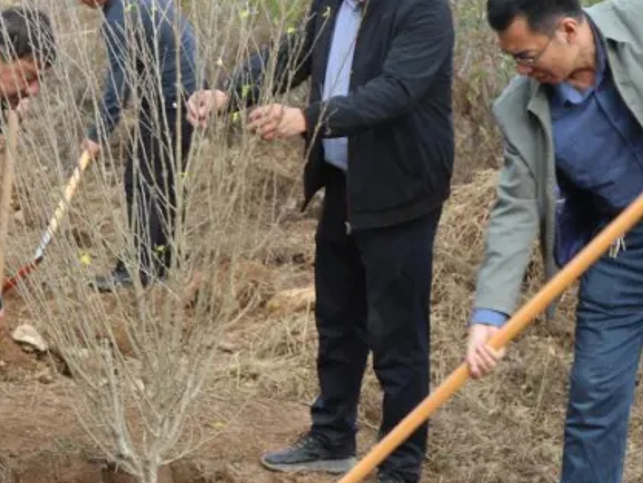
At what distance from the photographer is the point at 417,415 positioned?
359cm

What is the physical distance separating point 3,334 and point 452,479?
2.46 meters

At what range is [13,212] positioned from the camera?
180 inches

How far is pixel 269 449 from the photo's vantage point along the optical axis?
191 inches

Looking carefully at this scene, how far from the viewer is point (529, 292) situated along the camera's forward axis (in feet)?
21.0

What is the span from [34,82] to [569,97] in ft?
5.23

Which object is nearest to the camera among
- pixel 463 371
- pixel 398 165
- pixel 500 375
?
pixel 463 371

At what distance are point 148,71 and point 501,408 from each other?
8.12ft

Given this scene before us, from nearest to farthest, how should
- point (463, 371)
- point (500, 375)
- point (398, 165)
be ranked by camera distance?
point (463, 371) < point (398, 165) < point (500, 375)

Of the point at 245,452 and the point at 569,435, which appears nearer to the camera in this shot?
the point at 569,435

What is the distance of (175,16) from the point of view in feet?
11.6

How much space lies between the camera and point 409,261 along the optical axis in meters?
4.20

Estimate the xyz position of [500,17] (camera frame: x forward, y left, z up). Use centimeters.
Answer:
(337, -48, 60)

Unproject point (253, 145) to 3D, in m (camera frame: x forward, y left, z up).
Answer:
(3.68, 0.20, 0.28)

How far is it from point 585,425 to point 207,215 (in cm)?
129

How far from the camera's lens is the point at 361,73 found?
13.7ft

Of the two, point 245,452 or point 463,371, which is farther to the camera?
point 245,452

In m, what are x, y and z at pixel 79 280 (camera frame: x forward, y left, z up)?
(3.64, 0.70, -0.11)

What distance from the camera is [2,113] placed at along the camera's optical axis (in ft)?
12.7

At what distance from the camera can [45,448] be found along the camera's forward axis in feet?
15.1

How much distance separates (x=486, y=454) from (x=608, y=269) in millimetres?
1300

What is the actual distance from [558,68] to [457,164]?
4.30 meters

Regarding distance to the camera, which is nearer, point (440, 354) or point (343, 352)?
point (343, 352)
